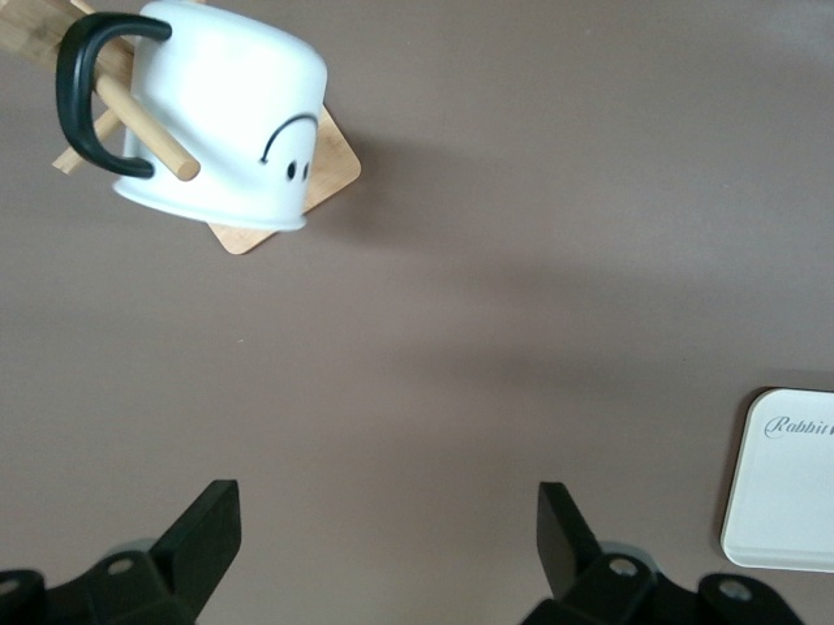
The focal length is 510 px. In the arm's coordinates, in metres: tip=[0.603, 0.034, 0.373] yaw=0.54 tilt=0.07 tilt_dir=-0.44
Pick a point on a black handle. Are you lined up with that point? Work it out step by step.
Black handle: pixel (87, 35)
Going straight down, the gripper lands at: (398, 326)
Gap right in the picture ≈ -0.109 m
Gap up in the picture ≈ 0.166 m
Picture right, in the arm's axes = (cos(yaw), sin(yaw)) = (cos(0.54), sin(0.54)) = (0.858, 0.514)
Picture up, in the arm's axes = (-sin(yaw), cos(yaw)) = (-0.514, 0.858)
Move = gap right × picture right + gap up × picture up = -0.109 × (0.858, 0.514) + 0.166 × (-0.514, 0.858) = (-0.179, 0.086) m
Target = tip + move = (0.603, 0.034) + (-0.179, 0.086) = (0.424, 0.120) m
Length of the move = √((-0.179)² + 0.086²) = 0.199 m
Lined up (within 0.02 m)? 0.199 ≥ 0.02, so no
